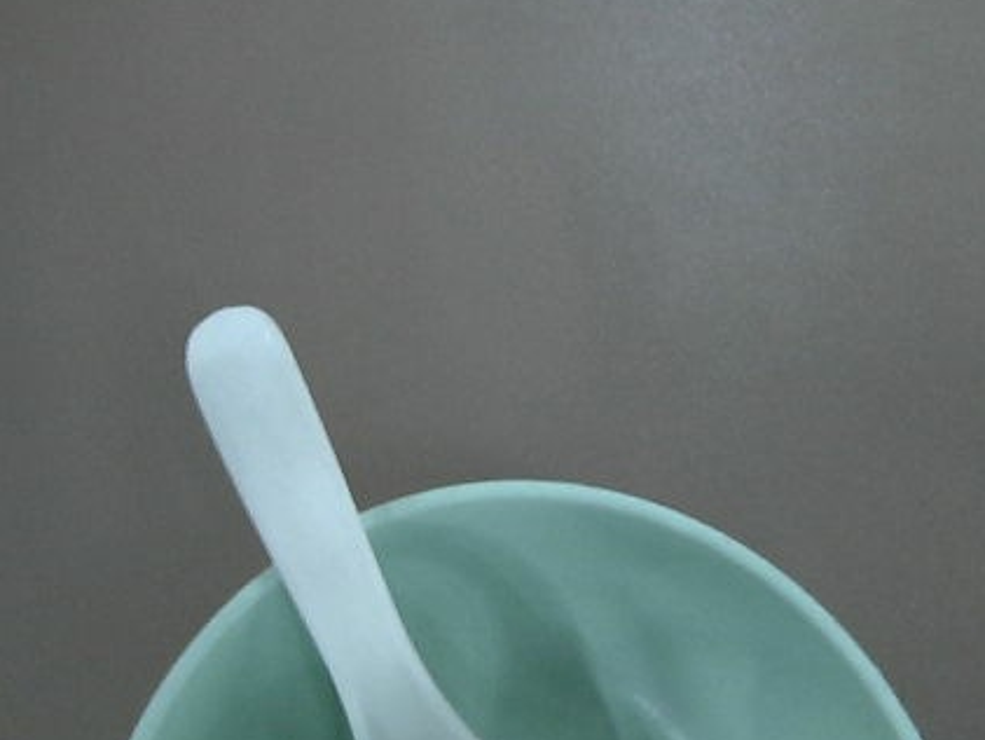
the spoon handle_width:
16 millimeters
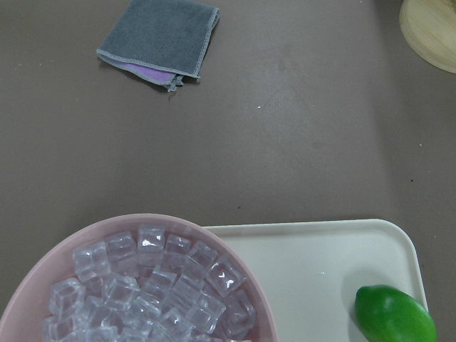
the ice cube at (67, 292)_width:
25 millimeters
